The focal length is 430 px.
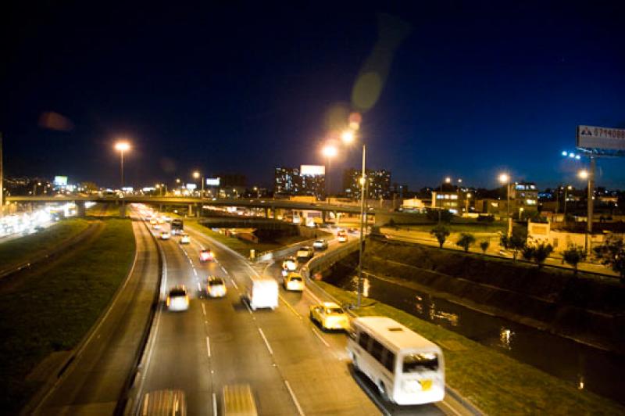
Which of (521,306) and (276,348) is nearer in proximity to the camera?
(276,348)

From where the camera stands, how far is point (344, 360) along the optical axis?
18.4 meters

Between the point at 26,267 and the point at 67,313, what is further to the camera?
the point at 26,267

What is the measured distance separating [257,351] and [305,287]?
52.2 ft

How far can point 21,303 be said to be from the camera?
1073 inches

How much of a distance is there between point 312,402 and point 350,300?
19.9 m

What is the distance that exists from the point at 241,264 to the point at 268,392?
32.6 meters

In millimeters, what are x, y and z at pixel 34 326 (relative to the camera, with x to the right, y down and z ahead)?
(-14356, 6118, 22375)

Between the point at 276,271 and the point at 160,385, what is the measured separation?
2940 centimetres

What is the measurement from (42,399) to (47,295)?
17.6m

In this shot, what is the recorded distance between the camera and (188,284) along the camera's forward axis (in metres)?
34.8

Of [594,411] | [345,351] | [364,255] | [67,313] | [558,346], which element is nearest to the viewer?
[594,411]

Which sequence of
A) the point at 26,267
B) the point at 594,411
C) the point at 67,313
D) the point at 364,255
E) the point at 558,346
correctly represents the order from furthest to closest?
the point at 364,255 > the point at 26,267 > the point at 558,346 > the point at 67,313 > the point at 594,411

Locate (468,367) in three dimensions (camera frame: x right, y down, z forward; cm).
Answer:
(666, 679, 1848)

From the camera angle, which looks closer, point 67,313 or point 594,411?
point 594,411

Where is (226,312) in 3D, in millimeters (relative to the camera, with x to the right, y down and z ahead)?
(-5203, 6344, 26328)

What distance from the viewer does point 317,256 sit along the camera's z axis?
57.3 m

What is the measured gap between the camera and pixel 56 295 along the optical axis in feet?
95.9

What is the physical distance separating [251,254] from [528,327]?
30.1m

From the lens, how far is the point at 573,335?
107 ft

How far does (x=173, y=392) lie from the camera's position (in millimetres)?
11867

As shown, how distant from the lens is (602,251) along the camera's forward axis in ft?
135

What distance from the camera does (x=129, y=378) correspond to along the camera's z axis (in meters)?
16.1
